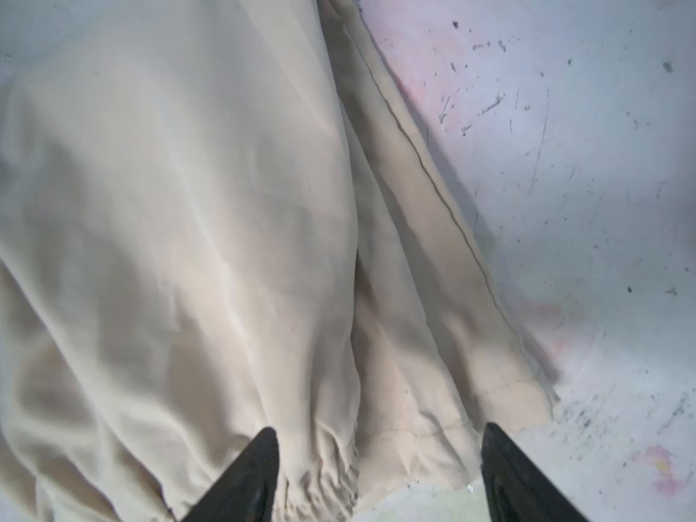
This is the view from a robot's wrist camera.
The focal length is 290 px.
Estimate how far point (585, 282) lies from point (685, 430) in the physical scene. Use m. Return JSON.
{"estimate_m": 0.091}
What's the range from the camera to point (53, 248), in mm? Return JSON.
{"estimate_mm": 155}
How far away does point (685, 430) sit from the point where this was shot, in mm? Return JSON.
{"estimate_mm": 138}
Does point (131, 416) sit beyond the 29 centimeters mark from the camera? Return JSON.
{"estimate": false}
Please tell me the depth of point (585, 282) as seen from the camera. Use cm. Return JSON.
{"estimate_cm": 14.5}
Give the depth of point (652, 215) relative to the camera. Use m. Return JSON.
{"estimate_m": 0.139}
